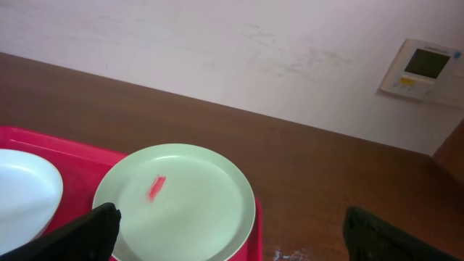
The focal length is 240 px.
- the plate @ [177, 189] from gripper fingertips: 23.4 cm.
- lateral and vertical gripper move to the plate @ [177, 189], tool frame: Left 7.0 cm, then down 13.2 cm.
